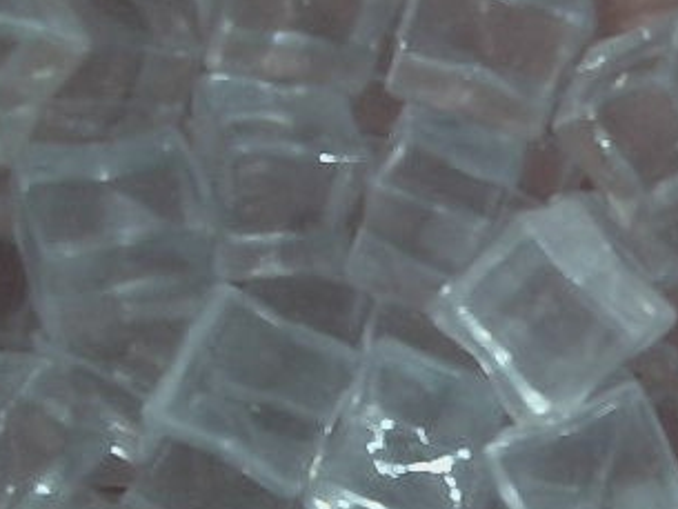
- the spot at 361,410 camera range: 148 mm
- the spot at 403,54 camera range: 150 mm
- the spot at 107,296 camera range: 148 mm
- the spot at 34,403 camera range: 149 mm
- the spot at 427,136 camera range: 154 mm
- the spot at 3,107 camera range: 134 mm
